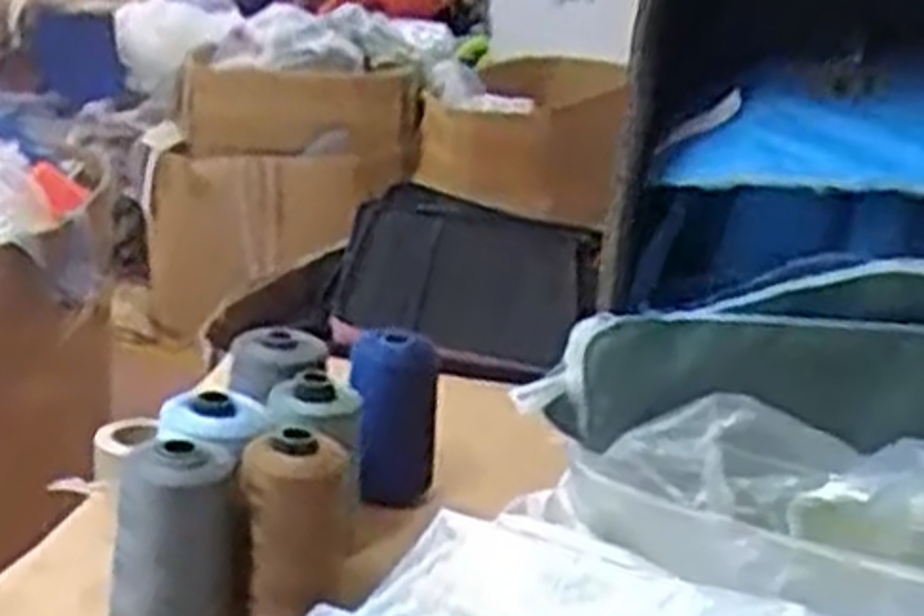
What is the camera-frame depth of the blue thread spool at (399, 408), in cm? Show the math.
Edge pixels: (394, 329), (394, 508)
Physical size parallel to the image plane ≈ 12.3 cm
Size in the image = 508 - 329 = 179 px
Focal length ≈ 1330 px
Distance from the camera = focal length * physical size / size in the image = 1330 * 12.3 / 179 = 91.4 cm
